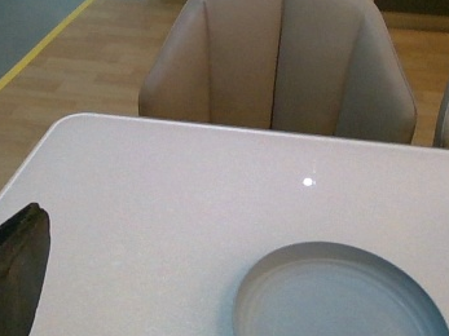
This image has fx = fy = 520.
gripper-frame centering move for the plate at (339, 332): right by 11 cm; down by 35 cm
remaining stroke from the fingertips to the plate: 24 cm
